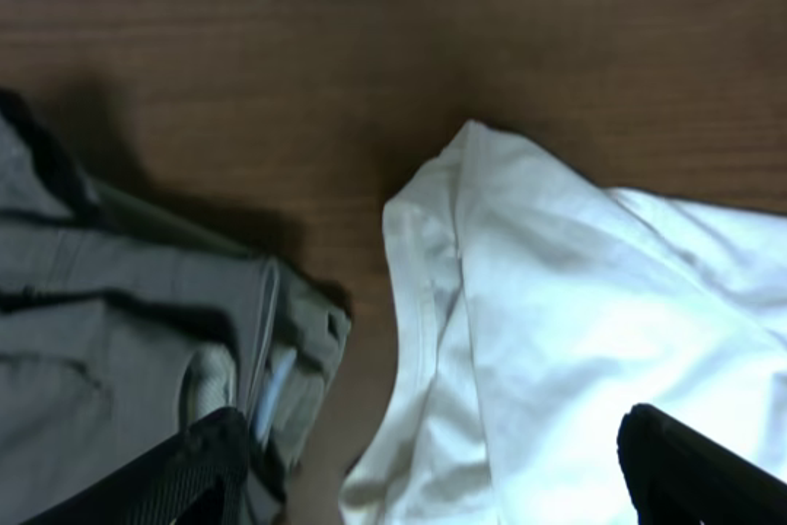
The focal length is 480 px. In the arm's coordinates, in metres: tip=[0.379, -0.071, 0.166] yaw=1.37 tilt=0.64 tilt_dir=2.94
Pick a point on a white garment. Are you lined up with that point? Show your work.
White garment: pixel (595, 301)
Going straight down, the gripper lands at: (433, 378)
Error right in the image ≈ 0.087 m
Error up in the image ≈ 0.042 m
Image right, in the arm's axes = (cos(yaw), sin(yaw)) = (cos(1.37), sin(1.37)) = (0.199, 0.980)
Image up, in the arm's axes = (-sin(yaw), cos(yaw)) = (-0.980, 0.199)
Move = error right × image right + error up × image up = 0.087 × (0.199, 0.980) + 0.042 × (-0.980, 0.199) = (-0.024, 0.094) m
Goal = tip + move = (0.379, -0.071) + (-0.024, 0.094) = (0.355, 0.023) m
Length of the move = √((-0.024)² + 0.094²) = 0.097 m
Lined up (within 0.02 m)? 0.097 ≥ 0.02, so no
